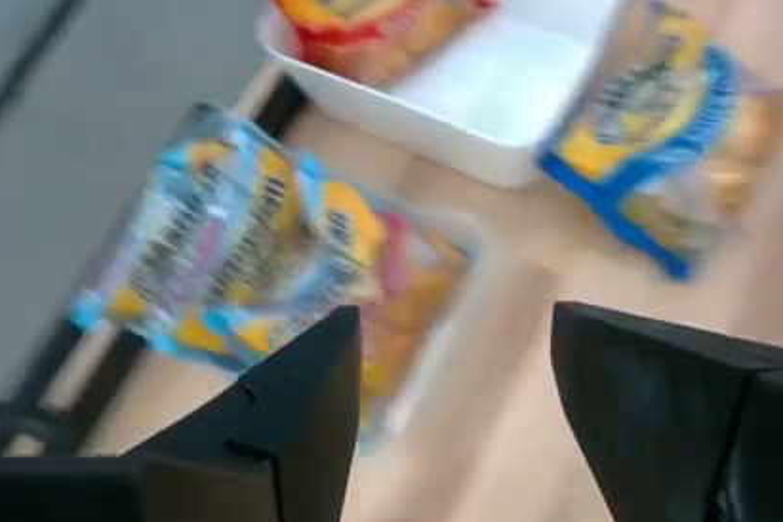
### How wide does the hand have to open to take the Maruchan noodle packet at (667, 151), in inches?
4.1 inches

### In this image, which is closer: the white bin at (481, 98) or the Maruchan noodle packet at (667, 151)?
the Maruchan noodle packet

